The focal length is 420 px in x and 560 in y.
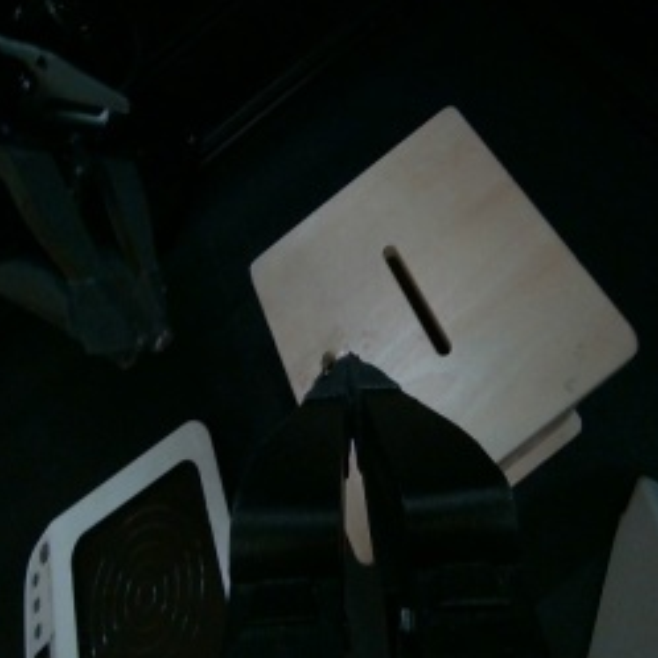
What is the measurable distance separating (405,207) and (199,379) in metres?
0.215

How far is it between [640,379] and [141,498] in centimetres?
35.7

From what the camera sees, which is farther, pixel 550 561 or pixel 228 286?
pixel 228 286

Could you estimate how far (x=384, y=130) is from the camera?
0.409 metres

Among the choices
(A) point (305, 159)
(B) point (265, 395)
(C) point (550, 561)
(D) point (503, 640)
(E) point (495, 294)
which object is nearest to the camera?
(D) point (503, 640)

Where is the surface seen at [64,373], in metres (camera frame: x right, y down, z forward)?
(-0.258, 0.033, 0.402)

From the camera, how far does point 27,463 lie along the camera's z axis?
14.85 inches

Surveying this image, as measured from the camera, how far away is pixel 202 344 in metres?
0.371

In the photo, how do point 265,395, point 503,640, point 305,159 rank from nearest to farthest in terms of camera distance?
point 503,640, point 265,395, point 305,159

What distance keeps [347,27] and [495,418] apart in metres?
0.404

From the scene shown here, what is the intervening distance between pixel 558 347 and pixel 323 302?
117 mm

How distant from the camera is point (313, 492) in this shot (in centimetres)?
7.6

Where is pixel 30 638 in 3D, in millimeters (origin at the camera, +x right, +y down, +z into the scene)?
(-223, 173, 308)

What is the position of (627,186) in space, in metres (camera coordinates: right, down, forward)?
(0.232, -0.083, 0.319)

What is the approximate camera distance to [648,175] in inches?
12.49

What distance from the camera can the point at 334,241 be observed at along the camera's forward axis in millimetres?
242

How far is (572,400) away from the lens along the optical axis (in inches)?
7.11

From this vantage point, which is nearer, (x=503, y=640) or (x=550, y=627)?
(x=503, y=640)

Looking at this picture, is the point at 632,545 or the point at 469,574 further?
the point at 632,545

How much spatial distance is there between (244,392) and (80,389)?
0.172m

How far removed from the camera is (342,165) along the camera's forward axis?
0.407m

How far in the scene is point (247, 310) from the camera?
37.2 centimetres

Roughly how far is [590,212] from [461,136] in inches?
5.83
